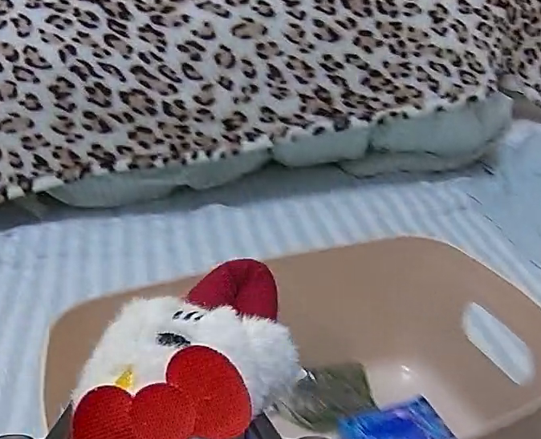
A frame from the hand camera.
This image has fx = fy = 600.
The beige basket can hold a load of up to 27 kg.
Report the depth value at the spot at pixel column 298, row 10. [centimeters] 70.1 centimetres
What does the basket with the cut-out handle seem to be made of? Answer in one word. Plastic
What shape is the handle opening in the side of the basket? A rounded, elongated slot
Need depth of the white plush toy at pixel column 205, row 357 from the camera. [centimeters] 12.3 centimetres
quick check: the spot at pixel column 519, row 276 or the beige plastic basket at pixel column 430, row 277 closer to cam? The beige plastic basket at pixel column 430, row 277
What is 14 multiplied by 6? 14 multiplied by 6 is 84.
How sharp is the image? The image is a bit soft and lacks fine detail.
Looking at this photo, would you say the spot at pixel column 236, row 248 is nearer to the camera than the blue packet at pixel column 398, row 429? No
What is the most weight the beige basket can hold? Up to 27 kg
